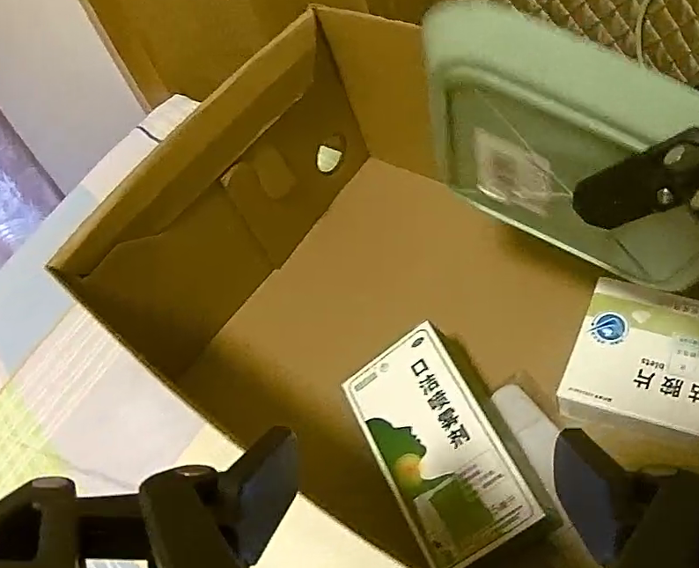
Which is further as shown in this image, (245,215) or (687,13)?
(687,13)

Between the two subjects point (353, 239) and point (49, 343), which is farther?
point (49, 343)

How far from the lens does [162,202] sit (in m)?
0.337

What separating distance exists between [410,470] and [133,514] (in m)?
0.209

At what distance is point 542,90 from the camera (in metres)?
0.181

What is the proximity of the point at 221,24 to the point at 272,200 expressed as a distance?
1.024 ft

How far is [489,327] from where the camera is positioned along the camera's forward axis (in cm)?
36.0

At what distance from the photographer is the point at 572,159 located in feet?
0.657

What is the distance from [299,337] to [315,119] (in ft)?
0.444

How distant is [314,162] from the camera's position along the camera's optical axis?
419 mm

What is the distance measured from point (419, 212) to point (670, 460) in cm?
22.2

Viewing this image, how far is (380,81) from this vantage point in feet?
1.251

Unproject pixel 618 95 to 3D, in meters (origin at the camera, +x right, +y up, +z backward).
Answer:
(0.076, 0.054, -0.171)

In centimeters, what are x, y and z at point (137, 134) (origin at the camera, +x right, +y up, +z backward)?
(-20.1, 13.8, -58.4)

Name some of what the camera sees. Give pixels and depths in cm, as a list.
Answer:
- cardboard box (160,257): 35.3 cm
- green-and-white spray carton (441,449): 28.6 cm
- white tablet carton (687,380): 27.8 cm
- pale green tray (528,133): 20.1 cm

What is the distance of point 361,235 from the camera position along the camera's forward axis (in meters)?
0.426

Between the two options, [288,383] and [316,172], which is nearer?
[288,383]

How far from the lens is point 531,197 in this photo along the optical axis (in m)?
0.238
